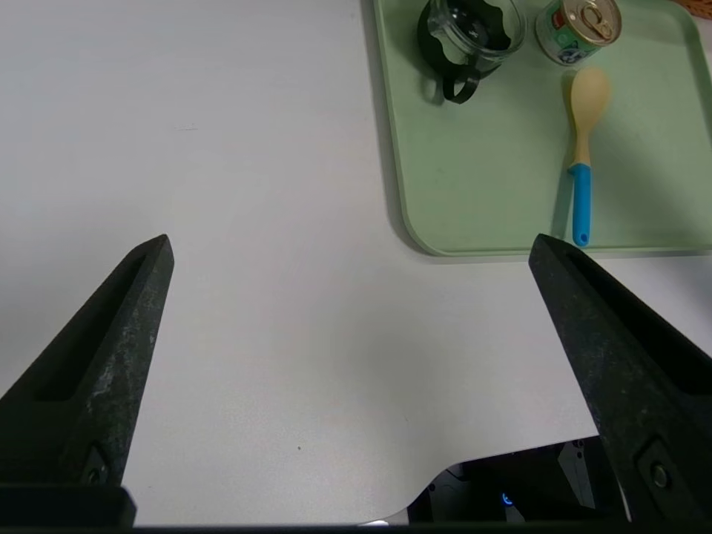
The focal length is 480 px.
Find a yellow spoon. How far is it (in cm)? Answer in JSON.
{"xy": [592, 84], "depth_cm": 43.1}
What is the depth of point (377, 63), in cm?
37.4
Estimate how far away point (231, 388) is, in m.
0.29
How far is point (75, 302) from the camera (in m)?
0.28
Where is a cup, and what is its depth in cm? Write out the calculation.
Pixel: (489, 30)
Opposite edges: (421, 51), (514, 51)
Apparent size = 514 - 421 = 93 px
True size: about 6.7 cm
Distance from the camera = focal length * true size / apparent size = 480 * 6.7 / 93 = 34.6 cm
